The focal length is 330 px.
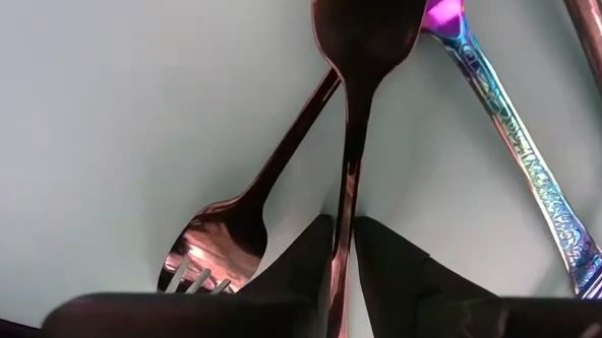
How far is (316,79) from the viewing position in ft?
0.288

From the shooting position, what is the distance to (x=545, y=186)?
3.57 inches

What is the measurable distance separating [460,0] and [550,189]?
5.9cm

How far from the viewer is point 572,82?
0.082m

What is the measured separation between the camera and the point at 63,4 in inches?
3.34

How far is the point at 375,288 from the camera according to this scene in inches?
3.20

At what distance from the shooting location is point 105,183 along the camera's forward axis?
10.7cm

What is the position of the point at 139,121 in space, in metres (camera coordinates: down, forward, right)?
(-0.014, 0.097, -0.047)

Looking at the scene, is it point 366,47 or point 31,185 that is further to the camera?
point 31,185

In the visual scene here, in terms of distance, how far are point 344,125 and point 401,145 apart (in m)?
0.018

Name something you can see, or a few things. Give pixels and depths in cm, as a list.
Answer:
- dark utensil (352, 75): 8.3 cm

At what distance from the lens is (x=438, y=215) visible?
4.09 inches

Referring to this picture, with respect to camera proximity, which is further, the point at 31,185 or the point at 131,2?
the point at 31,185

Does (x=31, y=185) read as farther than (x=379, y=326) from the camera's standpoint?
Yes

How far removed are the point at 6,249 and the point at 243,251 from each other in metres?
0.088

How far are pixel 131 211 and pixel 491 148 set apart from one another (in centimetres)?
11.5

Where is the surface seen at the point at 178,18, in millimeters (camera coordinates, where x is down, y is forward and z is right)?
(-38, 84, -31)

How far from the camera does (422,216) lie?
0.104 metres
